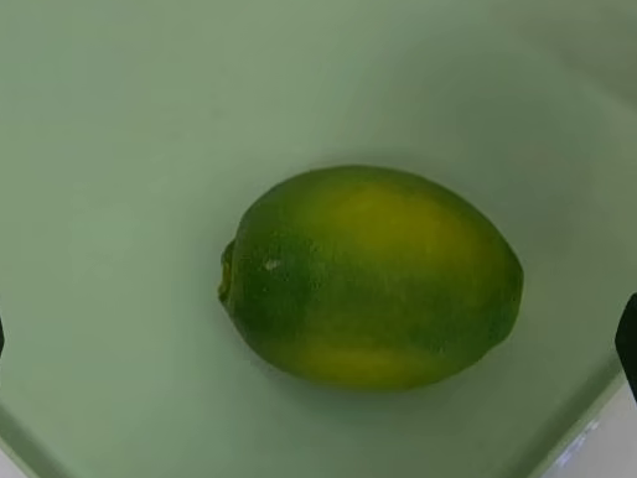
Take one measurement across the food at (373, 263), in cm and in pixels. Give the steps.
Physical span ≈ 6.2 cm
Opposite edges: (351, 388), (390, 170)
Span in pixels = √((390 - 351)² + (388 - 170)²) = 221 px
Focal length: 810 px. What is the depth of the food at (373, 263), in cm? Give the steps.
Distance from the camera = focal length · physical span / span in pixels = 810 · 6.2 / 221 = 22.7 cm
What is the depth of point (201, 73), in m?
0.299
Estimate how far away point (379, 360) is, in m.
0.217
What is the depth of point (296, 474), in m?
0.267
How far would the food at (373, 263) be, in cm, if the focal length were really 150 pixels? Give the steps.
Distance from the camera = focal length · physical span / span in pixels = 150 · 6.2 / 221 = 4.2 cm
